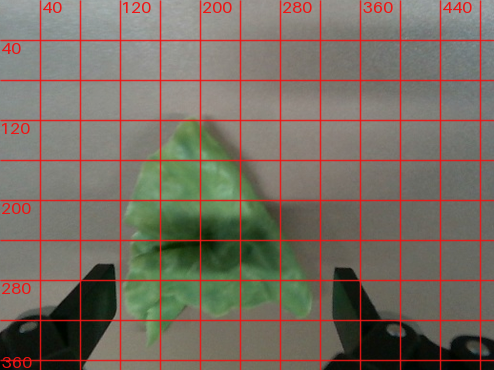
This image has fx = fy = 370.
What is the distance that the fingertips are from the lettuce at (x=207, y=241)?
2.6 cm
